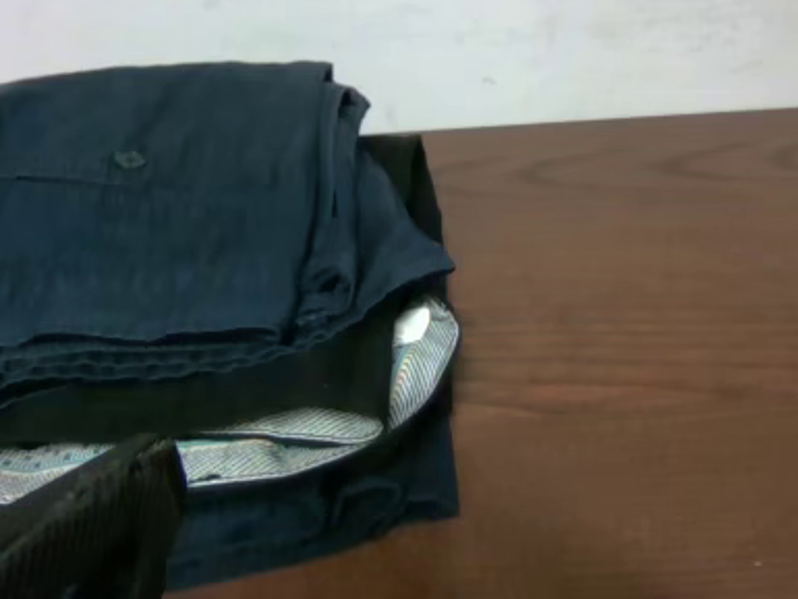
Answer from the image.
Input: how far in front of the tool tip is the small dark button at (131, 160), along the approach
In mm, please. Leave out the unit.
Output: 230
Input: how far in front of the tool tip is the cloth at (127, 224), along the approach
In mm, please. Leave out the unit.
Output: 194
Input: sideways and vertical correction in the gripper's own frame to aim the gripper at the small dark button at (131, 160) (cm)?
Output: 17.8 left, then 4.0 down
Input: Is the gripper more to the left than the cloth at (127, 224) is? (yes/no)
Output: No
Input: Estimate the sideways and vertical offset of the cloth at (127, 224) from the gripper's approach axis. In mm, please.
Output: 165 left, then 57 down
